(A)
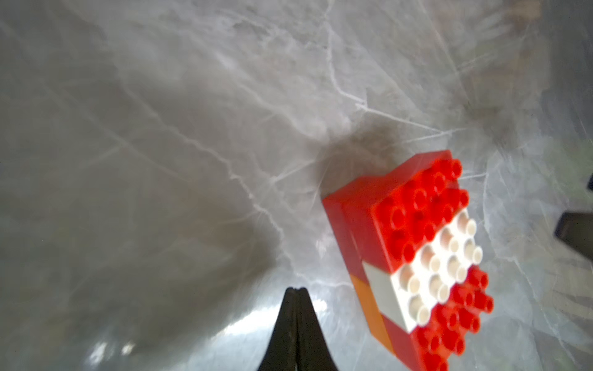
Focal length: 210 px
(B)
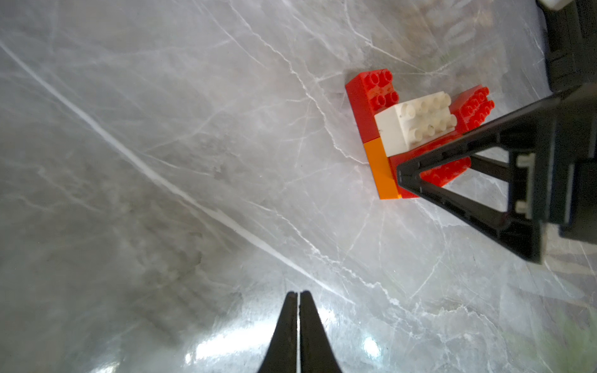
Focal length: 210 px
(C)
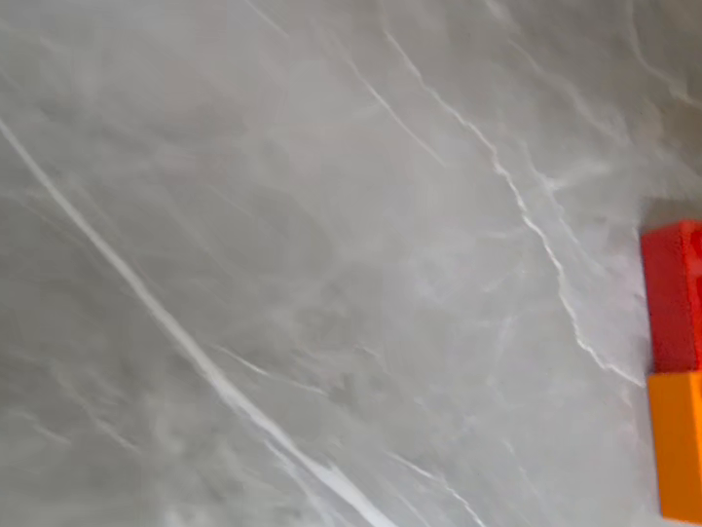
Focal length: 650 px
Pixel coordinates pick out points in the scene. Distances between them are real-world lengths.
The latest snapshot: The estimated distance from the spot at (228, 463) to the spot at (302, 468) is 0.021 meters.
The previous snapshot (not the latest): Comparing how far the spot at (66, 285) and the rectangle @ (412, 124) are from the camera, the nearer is the spot at (66, 285).
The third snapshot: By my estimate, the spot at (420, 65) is 0.219 meters from the camera.
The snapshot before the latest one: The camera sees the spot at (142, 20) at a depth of 0.118 meters.
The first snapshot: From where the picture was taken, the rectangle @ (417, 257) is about 0.101 meters away.
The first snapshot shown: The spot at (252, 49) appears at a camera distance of 0.106 meters.
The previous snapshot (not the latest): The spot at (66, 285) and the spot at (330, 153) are 0.161 meters apart.
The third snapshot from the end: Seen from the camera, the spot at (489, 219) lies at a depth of 0.197 meters.
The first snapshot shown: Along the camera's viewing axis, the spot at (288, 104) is 0.114 meters out.
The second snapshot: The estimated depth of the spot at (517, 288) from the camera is 0.277 meters.
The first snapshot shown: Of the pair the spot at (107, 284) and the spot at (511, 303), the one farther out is the spot at (511, 303).
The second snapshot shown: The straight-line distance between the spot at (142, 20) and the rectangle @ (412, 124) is 0.178 meters.
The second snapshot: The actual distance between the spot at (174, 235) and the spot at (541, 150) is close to 0.169 meters.
